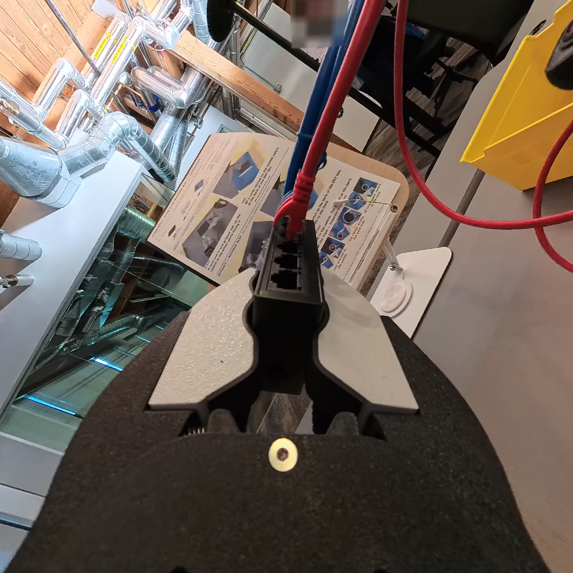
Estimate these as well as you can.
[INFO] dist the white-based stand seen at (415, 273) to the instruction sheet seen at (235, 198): 37.0cm.
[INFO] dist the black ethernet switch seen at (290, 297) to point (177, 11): 383.6cm.
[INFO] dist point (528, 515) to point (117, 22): 373.6cm.
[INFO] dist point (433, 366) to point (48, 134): 283.7cm.
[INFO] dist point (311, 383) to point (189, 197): 51.8cm.
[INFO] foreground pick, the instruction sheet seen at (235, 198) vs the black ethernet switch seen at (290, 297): The black ethernet switch.
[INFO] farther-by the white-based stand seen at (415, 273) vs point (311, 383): 38.8cm.
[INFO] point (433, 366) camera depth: 7.3cm.
